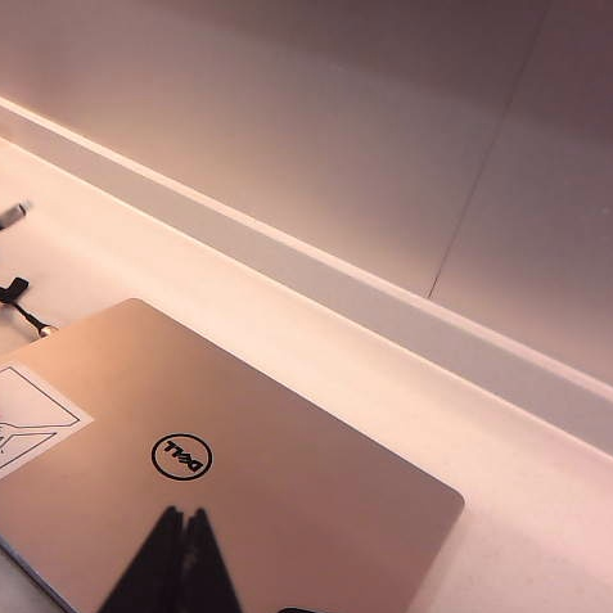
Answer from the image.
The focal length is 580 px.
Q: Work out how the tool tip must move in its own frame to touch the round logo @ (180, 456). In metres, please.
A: In the gripper's own frame, the offset from the fingertips to the round logo @ (180, 456) is 0.04 m left, 0.20 m down and 0.21 m forward.
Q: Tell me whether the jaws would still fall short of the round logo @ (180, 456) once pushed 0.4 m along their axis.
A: nope
